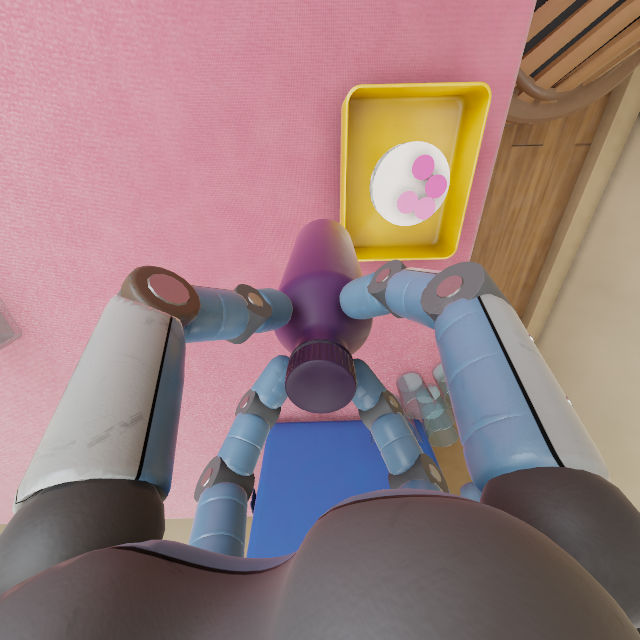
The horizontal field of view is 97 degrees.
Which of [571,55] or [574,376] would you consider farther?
[574,376]

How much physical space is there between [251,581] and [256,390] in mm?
125

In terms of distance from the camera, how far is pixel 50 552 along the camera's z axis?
0.127ft

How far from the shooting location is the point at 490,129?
1.384 feet

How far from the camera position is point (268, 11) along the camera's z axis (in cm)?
35.4

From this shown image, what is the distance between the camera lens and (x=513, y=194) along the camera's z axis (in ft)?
3.796

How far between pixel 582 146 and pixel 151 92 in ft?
4.764

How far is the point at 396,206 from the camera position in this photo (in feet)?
1.250

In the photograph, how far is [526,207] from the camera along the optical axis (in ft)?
3.884

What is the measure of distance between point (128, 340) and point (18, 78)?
23.00 inches

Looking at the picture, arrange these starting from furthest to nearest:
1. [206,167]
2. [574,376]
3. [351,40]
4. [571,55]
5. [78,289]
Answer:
[574,376] > [571,55] > [78,289] > [206,167] > [351,40]

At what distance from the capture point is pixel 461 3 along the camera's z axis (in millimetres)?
354

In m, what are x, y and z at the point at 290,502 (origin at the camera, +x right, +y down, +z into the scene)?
(-0.058, 0.359, 0.555)

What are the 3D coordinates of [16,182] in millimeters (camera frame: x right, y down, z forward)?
(-479, -217, 445)

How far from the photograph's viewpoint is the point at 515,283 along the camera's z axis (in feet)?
4.461

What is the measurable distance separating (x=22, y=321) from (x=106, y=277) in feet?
0.735

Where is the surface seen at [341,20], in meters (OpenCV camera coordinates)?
(0.027, -0.382, 0.360)

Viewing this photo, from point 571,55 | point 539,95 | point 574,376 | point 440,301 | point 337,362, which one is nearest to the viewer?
point 440,301

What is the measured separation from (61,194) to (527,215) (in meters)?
1.517

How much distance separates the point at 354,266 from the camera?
20.6 cm

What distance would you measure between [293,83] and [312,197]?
0.485ft

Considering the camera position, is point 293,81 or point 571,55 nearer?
point 293,81

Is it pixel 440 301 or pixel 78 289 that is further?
pixel 78 289
